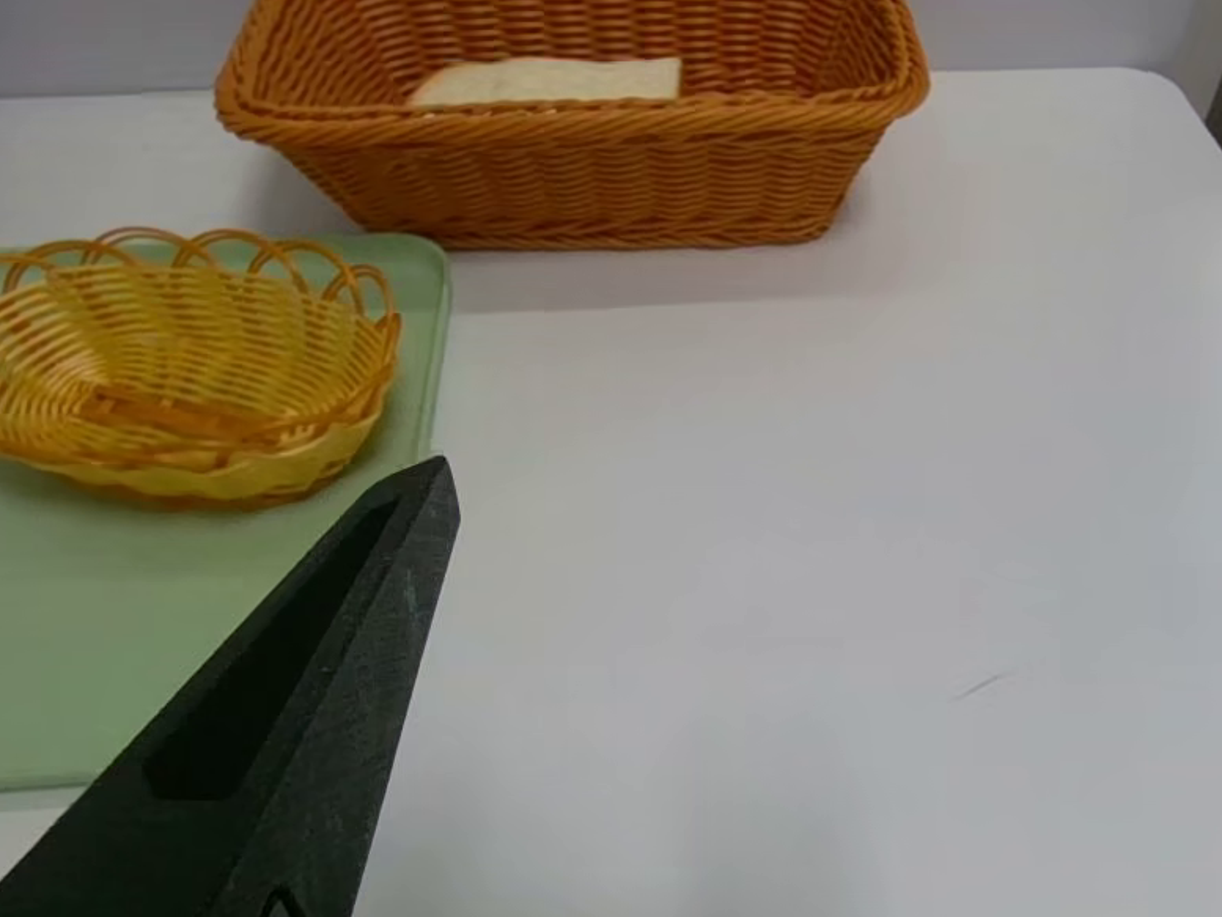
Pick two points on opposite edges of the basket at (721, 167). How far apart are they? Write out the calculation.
Physical size ≈ 27.9 cm
Edge pixels: (216, 104), (917, 104)
Apparent size = 917 - 216 = 701 px
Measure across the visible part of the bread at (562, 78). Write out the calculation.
Physical size ≈ 13.0 cm
Edge pixels: (421, 83), (679, 75)
Apparent size = sqrt((679 - 421)^2 + (83 - 75)^2) = 258 px
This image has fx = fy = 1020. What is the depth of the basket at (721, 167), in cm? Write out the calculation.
Depth = focal length * physical size / apparent size = 1020 * 27.9 / 701 = 40.6 cm
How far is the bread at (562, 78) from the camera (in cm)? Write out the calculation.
Depth = focal length * physical size / apparent size = 1020 * 13.0 / 258 = 51.4 cm
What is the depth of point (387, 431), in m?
0.405
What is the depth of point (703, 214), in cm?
46.7
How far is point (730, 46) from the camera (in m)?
0.547
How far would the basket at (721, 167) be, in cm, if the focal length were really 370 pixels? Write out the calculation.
Depth = focal length * physical size / apparent size = 370 * 27.9 / 701 = 14.7 cm
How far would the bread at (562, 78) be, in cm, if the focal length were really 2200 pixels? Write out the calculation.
Depth = focal length * physical size / apparent size = 2200 * 13.0 / 258 = 110.9 cm
